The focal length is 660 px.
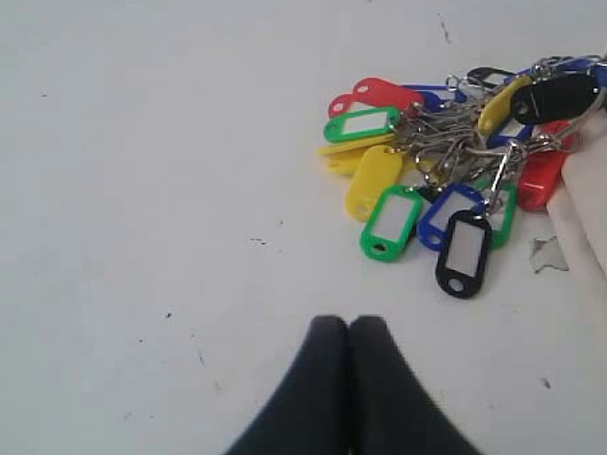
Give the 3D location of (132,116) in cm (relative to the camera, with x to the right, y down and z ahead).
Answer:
(-10.8, -7.1, 42.1)

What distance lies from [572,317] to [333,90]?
0.21 meters

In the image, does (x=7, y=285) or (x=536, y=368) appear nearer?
(x=536, y=368)

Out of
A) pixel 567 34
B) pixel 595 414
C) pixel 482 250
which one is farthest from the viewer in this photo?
pixel 567 34

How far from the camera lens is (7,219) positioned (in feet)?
1.18

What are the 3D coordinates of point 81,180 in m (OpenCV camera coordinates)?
(-0.124, -0.027, 0.379)

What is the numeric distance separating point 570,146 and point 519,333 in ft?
0.34

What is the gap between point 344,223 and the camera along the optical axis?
1.095 ft

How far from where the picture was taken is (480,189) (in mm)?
335

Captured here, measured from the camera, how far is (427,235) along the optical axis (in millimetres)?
313

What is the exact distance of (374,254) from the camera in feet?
1.02

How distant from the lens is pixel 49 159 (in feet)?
1.30

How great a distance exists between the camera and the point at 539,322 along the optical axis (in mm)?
281

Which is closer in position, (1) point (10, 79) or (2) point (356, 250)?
(2) point (356, 250)

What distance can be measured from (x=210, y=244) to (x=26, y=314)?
87 millimetres

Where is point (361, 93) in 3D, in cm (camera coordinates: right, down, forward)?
(3.6, -8.2, 39.8)

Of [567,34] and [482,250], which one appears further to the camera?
[567,34]

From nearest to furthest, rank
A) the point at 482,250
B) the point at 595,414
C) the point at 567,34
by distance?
the point at 595,414, the point at 482,250, the point at 567,34

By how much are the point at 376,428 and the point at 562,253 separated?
250 mm

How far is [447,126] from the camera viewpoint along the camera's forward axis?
0.37m

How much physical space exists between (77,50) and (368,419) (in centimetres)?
46.5

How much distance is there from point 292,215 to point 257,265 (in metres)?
0.04

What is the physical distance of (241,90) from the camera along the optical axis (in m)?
0.43
